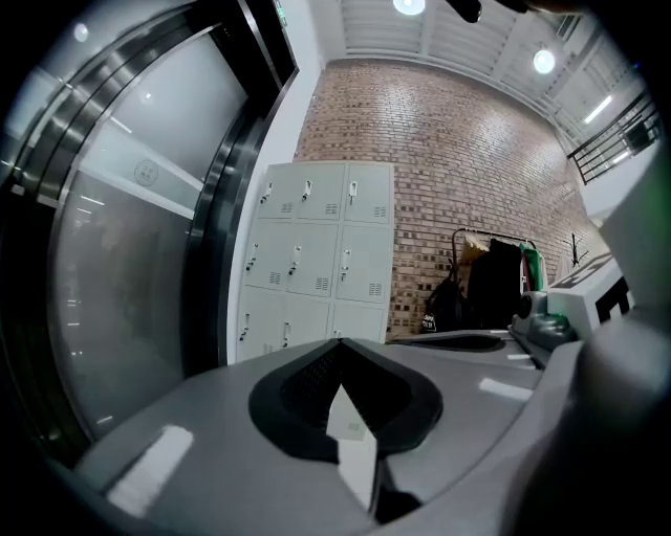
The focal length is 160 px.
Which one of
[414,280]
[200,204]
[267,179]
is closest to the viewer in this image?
[200,204]

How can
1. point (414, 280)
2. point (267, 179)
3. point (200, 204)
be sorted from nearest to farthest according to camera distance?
point (200, 204) < point (267, 179) < point (414, 280)

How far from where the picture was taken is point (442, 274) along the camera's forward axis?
1177mm

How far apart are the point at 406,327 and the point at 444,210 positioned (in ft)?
3.539

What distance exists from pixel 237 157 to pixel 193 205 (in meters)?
0.450

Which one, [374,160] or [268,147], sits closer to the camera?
[268,147]

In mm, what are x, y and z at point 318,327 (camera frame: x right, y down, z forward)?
(-99, 337, 832)

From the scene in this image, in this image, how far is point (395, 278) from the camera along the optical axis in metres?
1.216

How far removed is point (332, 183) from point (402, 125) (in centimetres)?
142.3

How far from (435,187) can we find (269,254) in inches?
60.52

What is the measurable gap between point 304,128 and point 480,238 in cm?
218.8

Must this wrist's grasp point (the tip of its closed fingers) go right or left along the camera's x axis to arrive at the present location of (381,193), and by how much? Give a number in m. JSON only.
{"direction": "right", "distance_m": 0.262}

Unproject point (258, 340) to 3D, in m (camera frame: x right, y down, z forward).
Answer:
(-0.477, 0.461, 0.862)

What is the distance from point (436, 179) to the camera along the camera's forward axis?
49.92 inches

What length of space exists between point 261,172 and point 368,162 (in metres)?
0.760

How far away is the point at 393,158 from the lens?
1338 millimetres

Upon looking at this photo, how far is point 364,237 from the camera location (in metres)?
0.863

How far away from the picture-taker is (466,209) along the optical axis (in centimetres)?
120.4

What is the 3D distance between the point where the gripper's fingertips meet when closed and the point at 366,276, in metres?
0.742

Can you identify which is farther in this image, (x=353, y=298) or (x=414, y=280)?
(x=414, y=280)

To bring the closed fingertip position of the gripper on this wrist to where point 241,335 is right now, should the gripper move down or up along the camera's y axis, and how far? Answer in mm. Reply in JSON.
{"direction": "down", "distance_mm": 389}

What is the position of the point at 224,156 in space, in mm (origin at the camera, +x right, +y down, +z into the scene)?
(-776, -767, 837)

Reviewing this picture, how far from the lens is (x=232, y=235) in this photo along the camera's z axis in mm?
815

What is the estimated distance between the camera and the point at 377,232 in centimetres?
85.7

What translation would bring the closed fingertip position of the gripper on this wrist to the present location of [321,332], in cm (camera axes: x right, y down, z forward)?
(-8.9, 31.2, 71.7)

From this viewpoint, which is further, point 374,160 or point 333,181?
point 374,160

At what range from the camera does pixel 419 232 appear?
1.236 meters
